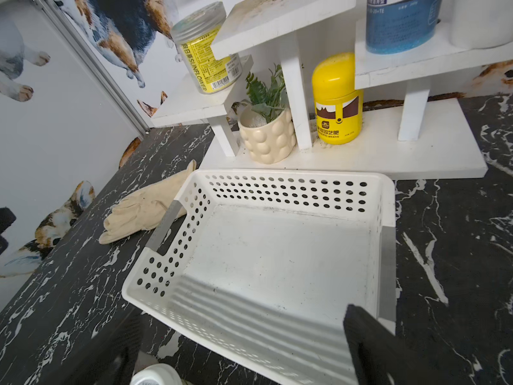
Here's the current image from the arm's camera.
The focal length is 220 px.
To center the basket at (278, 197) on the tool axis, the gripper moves 5.3 centimetres right and 6.9 centimetres down.
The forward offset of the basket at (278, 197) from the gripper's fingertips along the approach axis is 24.6 centimetres.
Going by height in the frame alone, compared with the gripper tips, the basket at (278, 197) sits higher.
